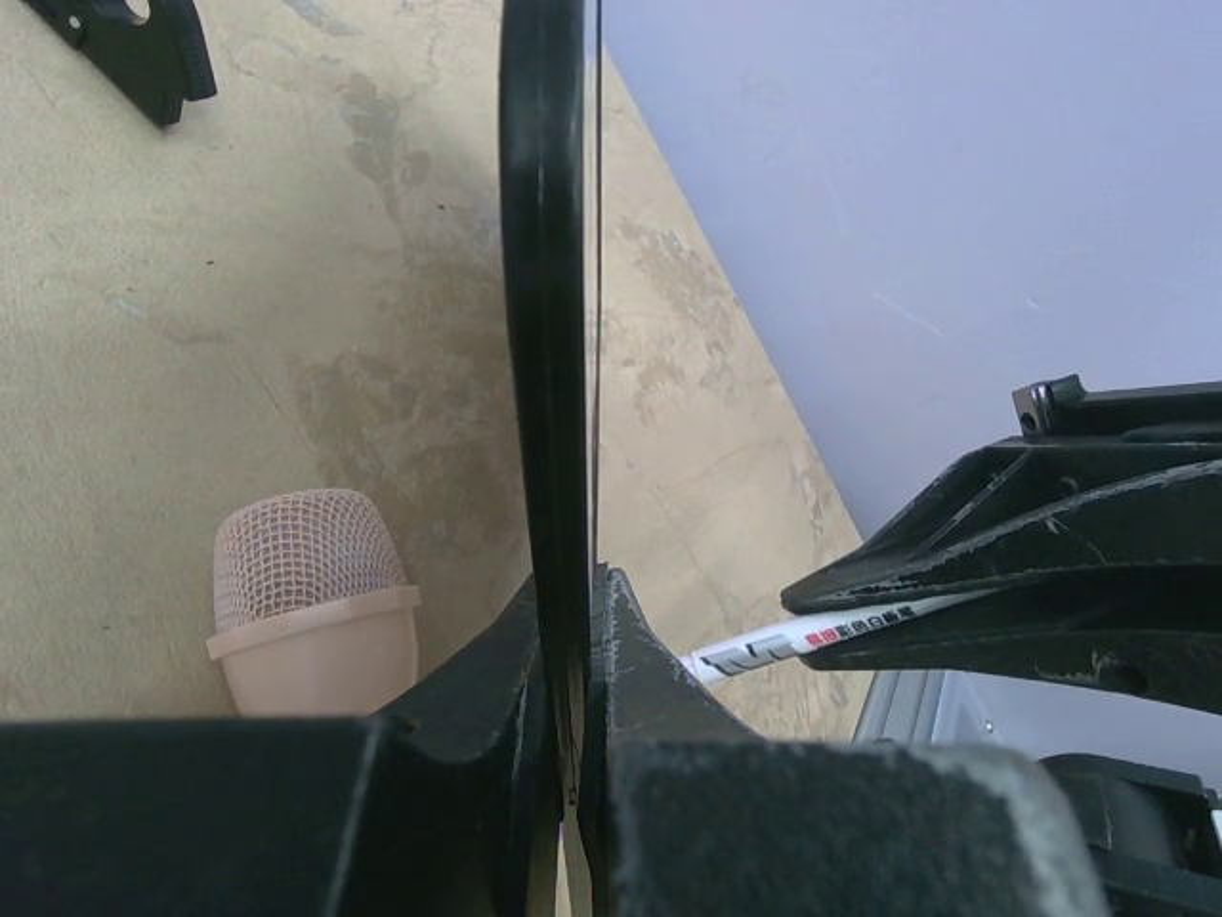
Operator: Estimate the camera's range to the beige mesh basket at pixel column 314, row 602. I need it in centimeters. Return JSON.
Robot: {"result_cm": 16.8}
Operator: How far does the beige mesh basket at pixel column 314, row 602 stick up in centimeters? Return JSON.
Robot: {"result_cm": 4.9}
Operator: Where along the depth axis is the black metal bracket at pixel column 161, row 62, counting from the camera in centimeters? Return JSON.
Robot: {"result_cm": 21.8}
